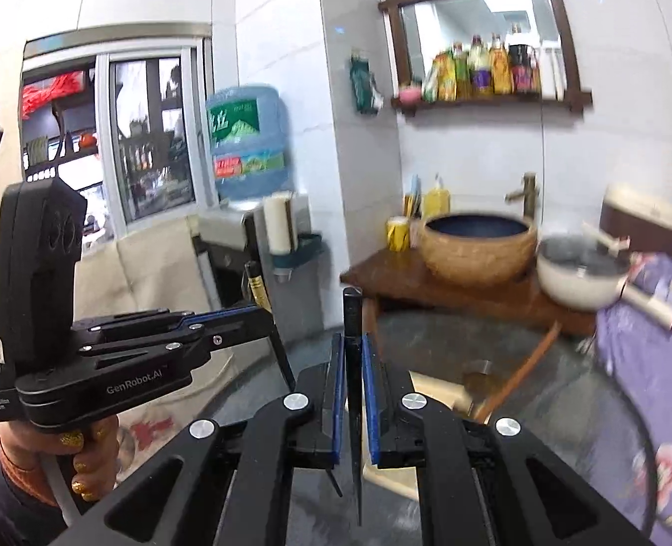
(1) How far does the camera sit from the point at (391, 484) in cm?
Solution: approx. 33cm
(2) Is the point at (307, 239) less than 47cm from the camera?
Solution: no
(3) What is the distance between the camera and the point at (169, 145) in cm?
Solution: approx. 101cm
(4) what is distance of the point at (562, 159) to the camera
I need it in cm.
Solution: approx. 79cm
